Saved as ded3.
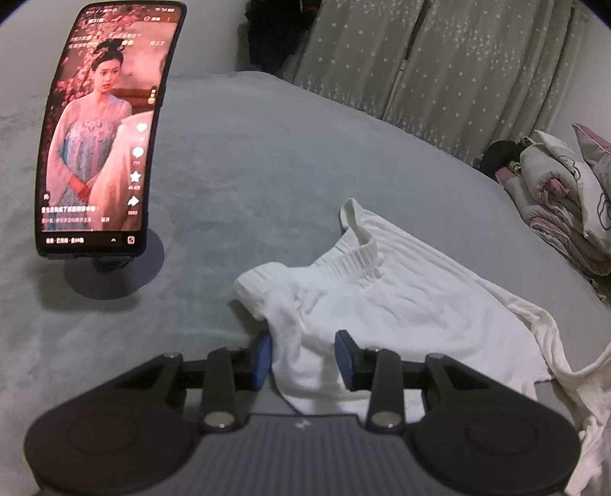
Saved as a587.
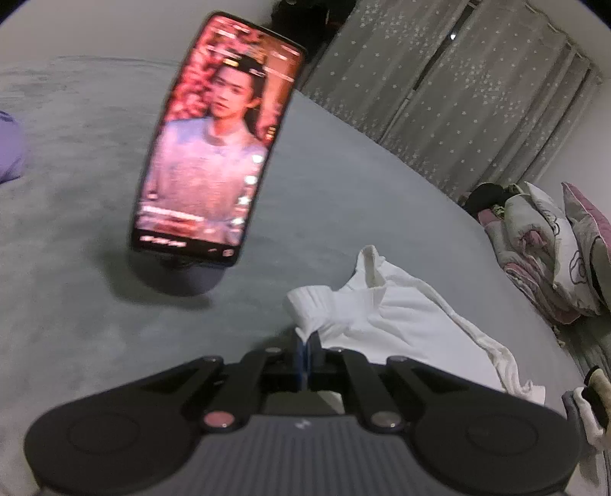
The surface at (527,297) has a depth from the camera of 851 mm.
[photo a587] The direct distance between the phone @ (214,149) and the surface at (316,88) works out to 2442 mm.
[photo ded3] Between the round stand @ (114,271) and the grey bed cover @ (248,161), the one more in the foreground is the round stand.
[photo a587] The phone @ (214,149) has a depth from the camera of 152 mm.
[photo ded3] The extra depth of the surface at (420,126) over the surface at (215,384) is 1860 mm.
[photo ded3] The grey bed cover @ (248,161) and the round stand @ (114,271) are 248 mm apart.
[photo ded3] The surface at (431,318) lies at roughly 226 mm from the camera.
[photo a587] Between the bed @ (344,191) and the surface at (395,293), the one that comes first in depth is the surface at (395,293).
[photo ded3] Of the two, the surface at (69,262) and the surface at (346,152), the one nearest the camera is the surface at (69,262).
